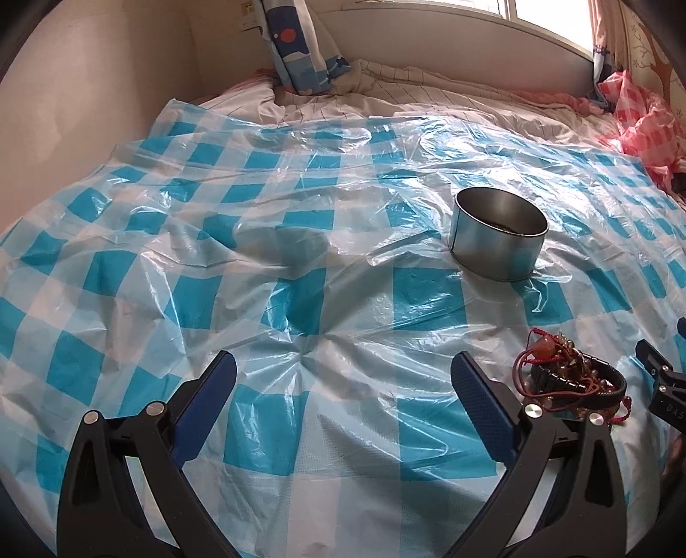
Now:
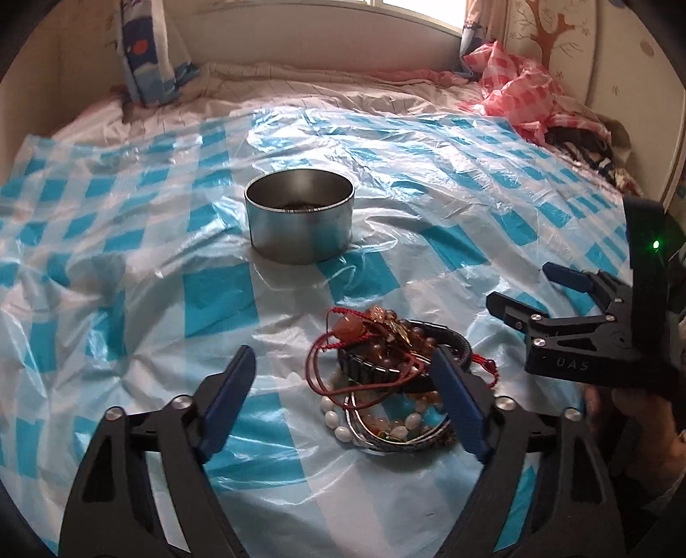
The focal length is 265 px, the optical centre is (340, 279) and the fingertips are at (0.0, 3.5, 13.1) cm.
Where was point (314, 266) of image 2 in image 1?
[509, 285]
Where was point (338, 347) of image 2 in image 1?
[536, 362]
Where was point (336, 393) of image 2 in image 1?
[535, 398]
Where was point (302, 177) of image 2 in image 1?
[501, 198]
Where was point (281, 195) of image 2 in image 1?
[484, 211]
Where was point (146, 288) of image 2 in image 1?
[355, 272]
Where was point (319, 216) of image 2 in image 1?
[522, 240]
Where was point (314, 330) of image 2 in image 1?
[512, 343]
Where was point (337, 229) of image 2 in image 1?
[531, 255]
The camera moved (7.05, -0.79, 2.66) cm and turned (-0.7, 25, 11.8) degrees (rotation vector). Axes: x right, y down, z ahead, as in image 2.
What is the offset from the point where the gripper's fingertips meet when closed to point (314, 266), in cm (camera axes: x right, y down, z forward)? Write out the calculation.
In image 1: (509, 285)
Lens distortion: too large to triangulate
Estimated depth ≈ 21.6 cm
Right of the camera = (x - centre x) · depth / focal length = (314 - 340) · 21.6 / 265 = -2.1 cm
Down from the camera = (y - centre y) · depth / focal length = (266 - 279) · 21.6 / 265 = -1.1 cm
From the fingertips = (right, down, depth) - fingertips = (-2.1, -1.1, 21.6) - (0.0, 3.5, 13.1) = (-2.1, -4.6, 8.5) cm
Is that point where the fingertips would close? no
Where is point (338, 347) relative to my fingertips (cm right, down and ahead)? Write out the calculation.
In image 1: (536, 362)
Lens distortion: too large to triangulate
Estimated depth ≈ 15.1 cm
Right of the camera = (x - centre x) · depth / focal length = (338 - 340) · 15.1 / 265 = -0.1 cm
Down from the camera = (y - centre y) · depth / focal length = (347 - 279) · 15.1 / 265 = 3.9 cm
From the fingertips = (right, down, depth) - fingertips = (-0.1, 3.9, 15.1) - (0.0, 3.5, 13.1) = (-0.1, 0.4, 2.0) cm
Is that point where the fingertips would close? no
